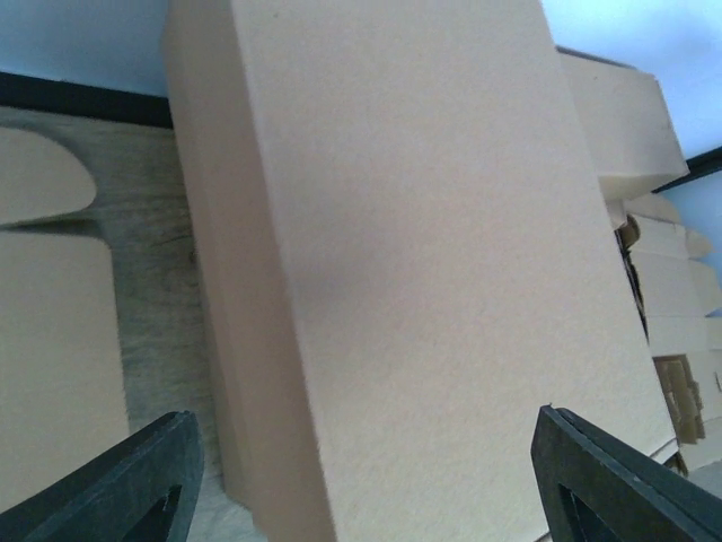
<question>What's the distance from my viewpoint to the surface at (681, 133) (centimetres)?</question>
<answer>approx. 57.7 centimetres</answer>
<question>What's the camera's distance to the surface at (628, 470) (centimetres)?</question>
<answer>approx. 6.4 centimetres</answer>
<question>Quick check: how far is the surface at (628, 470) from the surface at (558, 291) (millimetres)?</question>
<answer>approx. 128 millimetres</answer>
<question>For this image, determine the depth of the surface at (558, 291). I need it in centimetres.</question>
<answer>approx. 18.3 centimetres</answer>
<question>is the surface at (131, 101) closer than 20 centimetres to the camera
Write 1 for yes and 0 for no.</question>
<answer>0</answer>
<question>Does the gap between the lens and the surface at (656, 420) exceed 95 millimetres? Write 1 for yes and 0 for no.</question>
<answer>1</answer>
